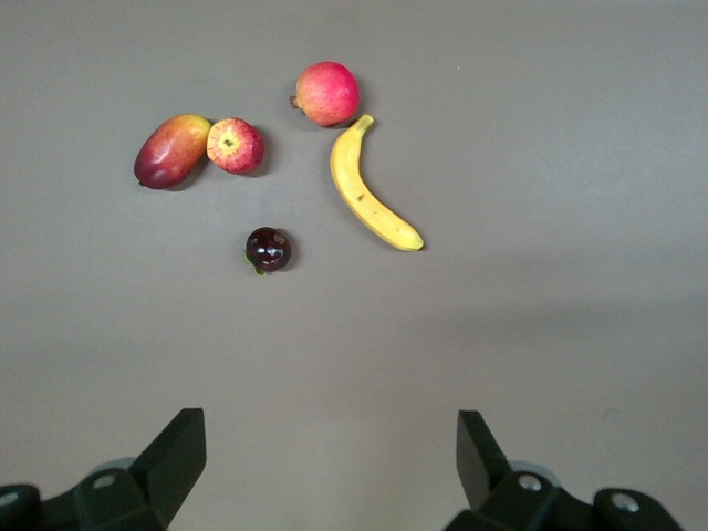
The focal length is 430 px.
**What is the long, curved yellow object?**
A banana.

**Is it more than 1.2 metres from the camera to the apple @ [235, 147]?**
no

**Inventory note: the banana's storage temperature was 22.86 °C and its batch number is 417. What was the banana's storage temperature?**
The banana's storage temperature was 22.86 °C.

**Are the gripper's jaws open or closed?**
The gripper's jaws are open, with a wide gap between them.

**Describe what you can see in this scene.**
Several pieces of fruit lie on a plain grey surface: a yellow banana, a red and yellow mango, a small red and yellow apple, a round pinkish-red fruit that looks like a pomegranate, and a small dark purple fruit with green at its base. Two black gripper fingers reach in from the bottom corners, and they aren't holding anything.

**Tell me how far into the scene the banana @ [360, 197] sits, measured from the camera. Report lengths in m.**
Close to 0.558 metres.

